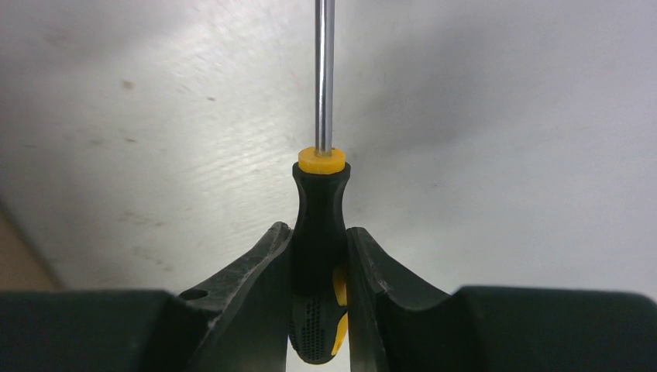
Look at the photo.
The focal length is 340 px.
What is the distance between the screwdriver located at (319, 209) and point (356, 86), measured point to point, in millimeters? Number only.

73

quick check: the screwdriver located at (319, 209) or point (425, 139) closer to cam?

screwdriver located at (319, 209)

camera to point (391, 264) distance pls
Answer in millimeters. Number only.

92

Check whether the distance from the camera to point (56, 250) exceeds 360 millimetres.

Nope.

